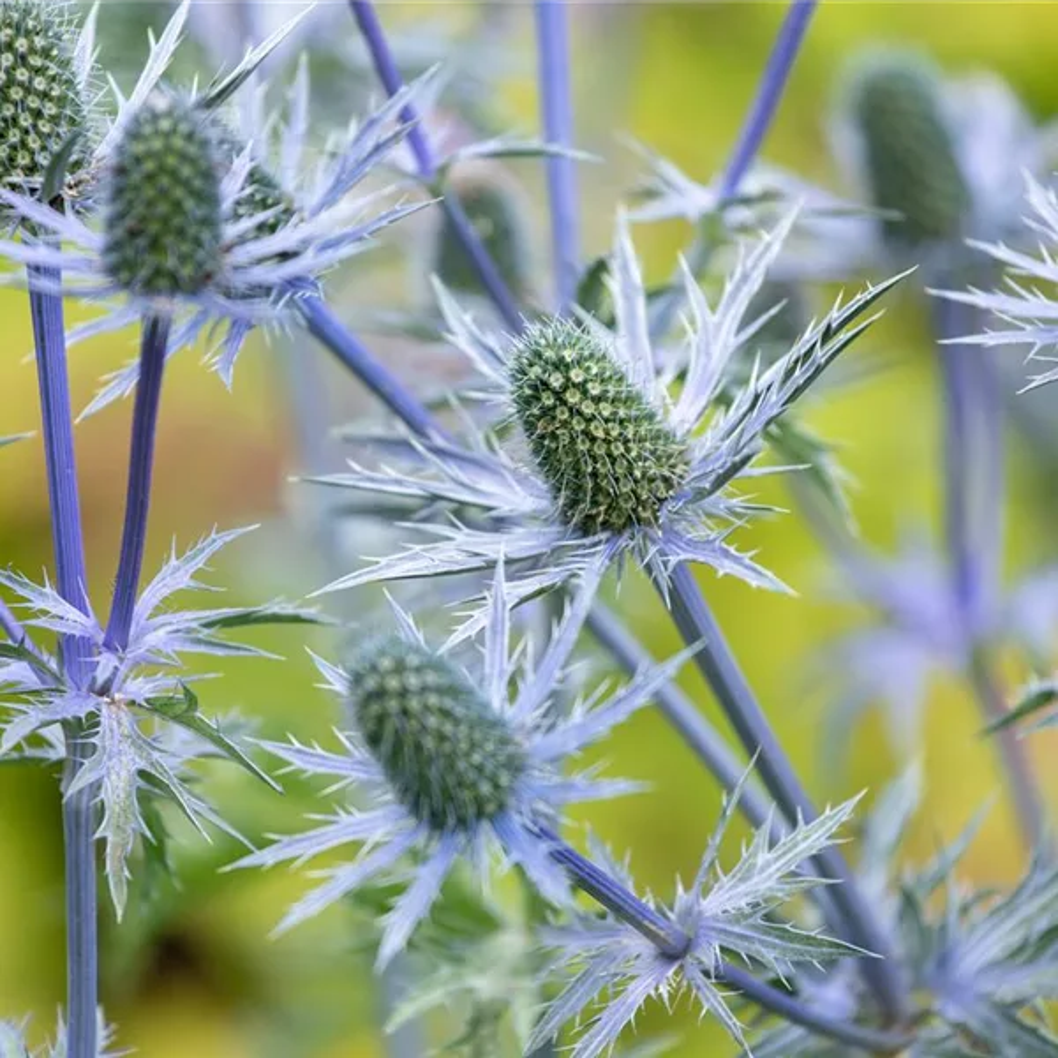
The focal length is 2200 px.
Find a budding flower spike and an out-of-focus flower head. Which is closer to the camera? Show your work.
Budding flower spike: at (607, 436), depth ≈ 22.1 cm
Out-of-focus flower head: at (454, 762), depth ≈ 19.9 cm
Comparison: 19.9 < 22.1
Closer: out-of-focus flower head
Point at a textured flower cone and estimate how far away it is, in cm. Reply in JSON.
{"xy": [593, 432], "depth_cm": 22.0}
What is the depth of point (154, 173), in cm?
18.9
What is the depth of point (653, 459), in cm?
22.3
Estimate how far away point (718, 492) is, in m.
0.218
